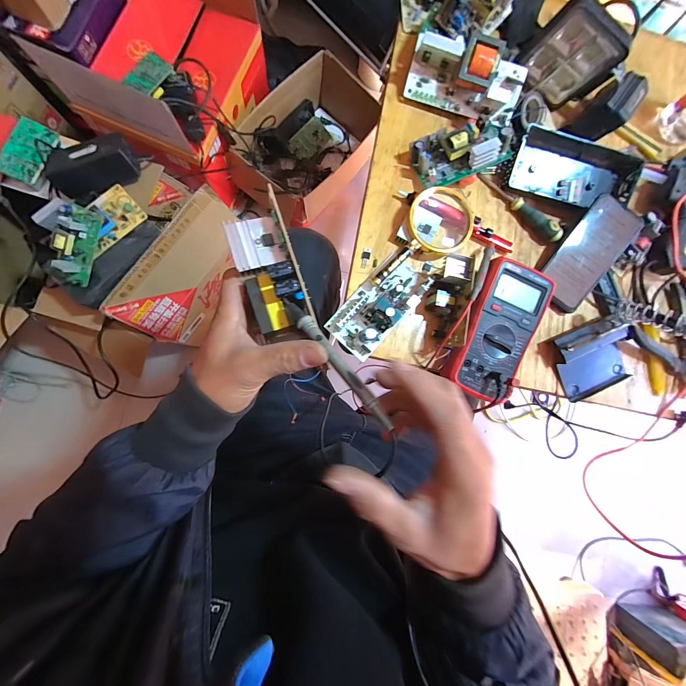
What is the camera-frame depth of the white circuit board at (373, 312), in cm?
39.8
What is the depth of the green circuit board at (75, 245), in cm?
51.5
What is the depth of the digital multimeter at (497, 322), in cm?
40.9
